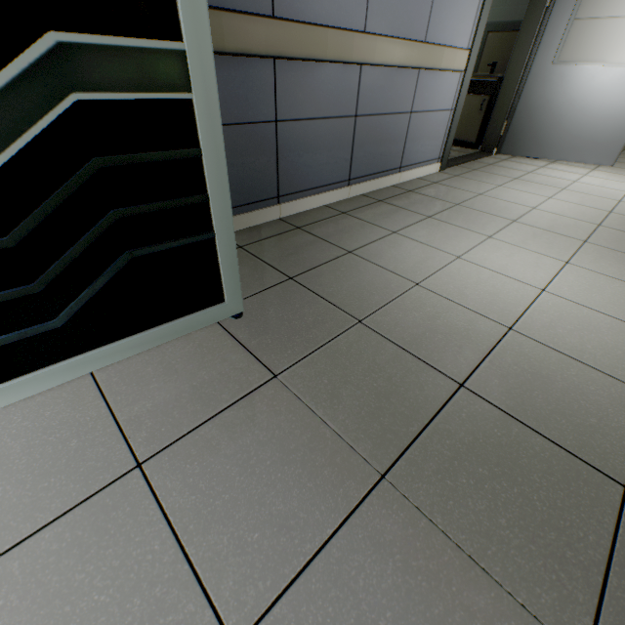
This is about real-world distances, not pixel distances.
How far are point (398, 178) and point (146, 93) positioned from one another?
2.94m

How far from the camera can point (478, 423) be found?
3.47ft

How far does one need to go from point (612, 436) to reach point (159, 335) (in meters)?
1.66

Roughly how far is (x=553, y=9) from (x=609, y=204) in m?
2.67

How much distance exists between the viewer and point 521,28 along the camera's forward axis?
4.00 meters

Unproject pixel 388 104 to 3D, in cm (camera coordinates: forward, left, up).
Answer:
(271, -66, 181)

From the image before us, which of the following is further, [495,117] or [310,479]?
[495,117]

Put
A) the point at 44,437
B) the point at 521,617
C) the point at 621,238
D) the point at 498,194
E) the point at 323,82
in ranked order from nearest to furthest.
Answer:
the point at 521,617
the point at 44,437
the point at 323,82
the point at 621,238
the point at 498,194

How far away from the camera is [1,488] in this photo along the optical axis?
84 centimetres

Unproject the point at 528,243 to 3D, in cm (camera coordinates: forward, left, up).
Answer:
(224, -155, 49)

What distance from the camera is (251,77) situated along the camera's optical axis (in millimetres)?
1824

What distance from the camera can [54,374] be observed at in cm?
107

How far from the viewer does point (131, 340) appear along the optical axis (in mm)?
1186

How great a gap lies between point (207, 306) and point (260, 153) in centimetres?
128

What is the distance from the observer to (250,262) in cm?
187

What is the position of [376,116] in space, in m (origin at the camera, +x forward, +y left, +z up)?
(2.69, -0.55, 1.68)

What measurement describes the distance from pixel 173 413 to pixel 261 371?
0.33m

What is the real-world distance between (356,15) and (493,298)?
6.85 feet

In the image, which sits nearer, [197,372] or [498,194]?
[197,372]

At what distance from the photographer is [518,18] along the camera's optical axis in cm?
454

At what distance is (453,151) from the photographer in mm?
4898

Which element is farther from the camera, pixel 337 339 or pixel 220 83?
pixel 220 83

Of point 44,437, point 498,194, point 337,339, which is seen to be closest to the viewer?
point 44,437
